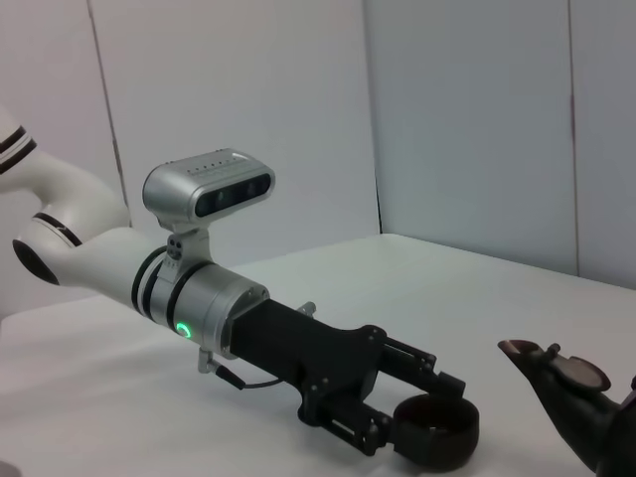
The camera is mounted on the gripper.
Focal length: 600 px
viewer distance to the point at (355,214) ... 100.4 centimeters.
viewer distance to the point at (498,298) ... 64.5 centimeters.
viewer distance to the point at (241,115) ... 89.0 centimeters.
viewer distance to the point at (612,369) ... 46.4 centimeters.
